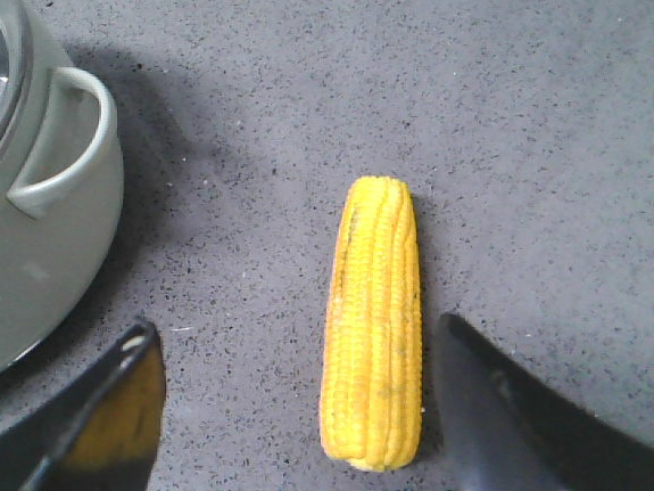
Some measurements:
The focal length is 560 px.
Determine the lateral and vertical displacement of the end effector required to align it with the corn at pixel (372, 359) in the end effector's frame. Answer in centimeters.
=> 3.9 cm right / 9.5 cm down
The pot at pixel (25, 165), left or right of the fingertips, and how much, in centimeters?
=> 12.0 cm left
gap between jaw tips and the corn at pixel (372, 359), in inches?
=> 6.5 in
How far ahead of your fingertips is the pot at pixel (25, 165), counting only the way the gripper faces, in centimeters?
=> 14.6 cm
